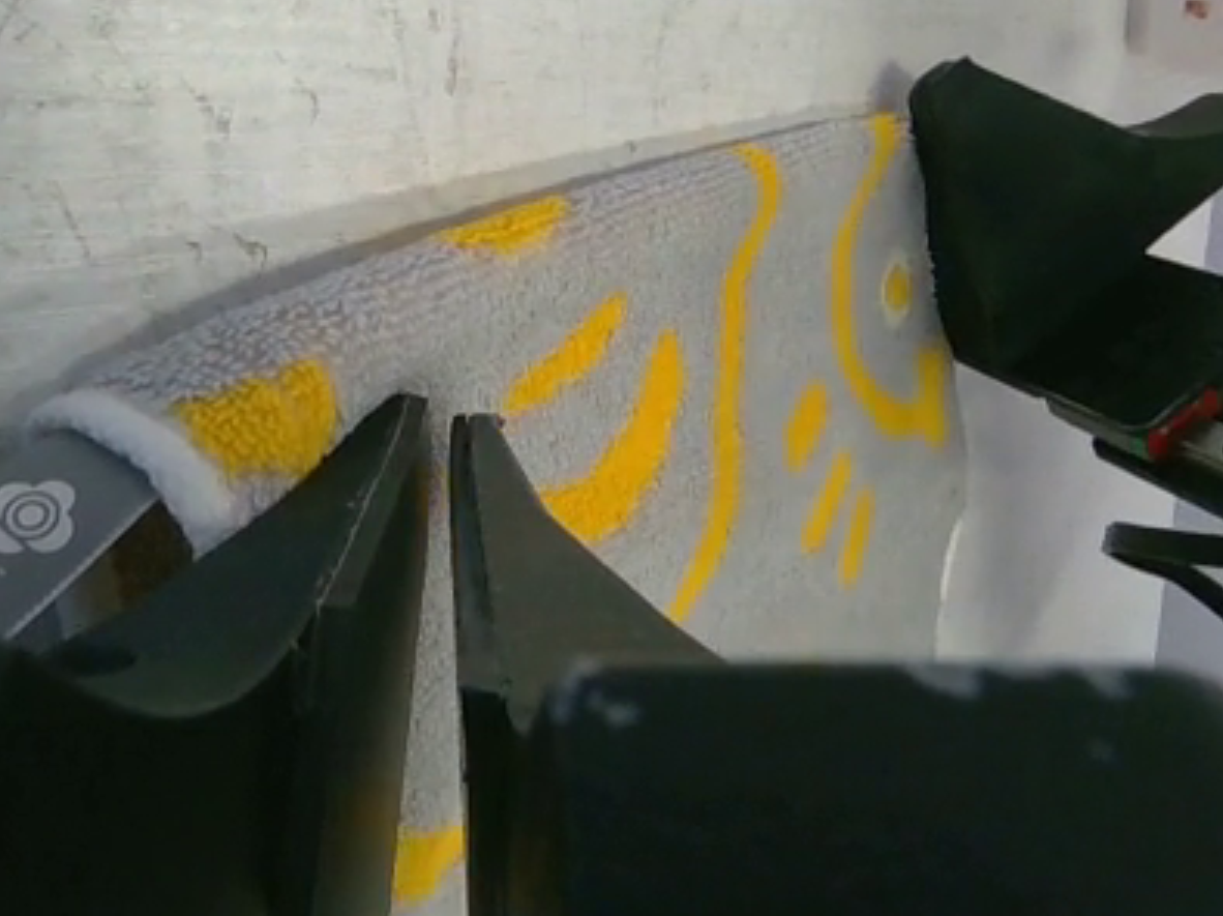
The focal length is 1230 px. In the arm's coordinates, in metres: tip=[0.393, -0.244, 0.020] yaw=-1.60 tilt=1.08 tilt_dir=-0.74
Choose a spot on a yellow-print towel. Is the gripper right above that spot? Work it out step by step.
Yellow-print towel: at (703, 343)
Where the gripper would land: (427, 433)
Offset right in the image ≈ 0.074 m
Offset up in the image ≈ 0.000 m
Image right, in the arm's axes = (cos(yaw), sin(yaw)) = (cos(-1.60), sin(-1.60)) = (-0.029, -1.000)
Image up, in the arm's axes = (-sin(yaw), cos(yaw)) = (1.000, -0.029)
Move = offset right × image right + offset up × image up = 0.074 × (-0.029, -1.000) + 0.000 × (1.000, -0.029) = (-0.002, -0.074) m
Goal = tip + move = (0.393, -0.244) + (-0.002, -0.074) = (0.391, -0.318) m
Length of the move = √((-0.002)² + (-0.074)²) = 0.074 m
Lined up (within 0.02 m)? 0.074 ≥ 0.02, so no
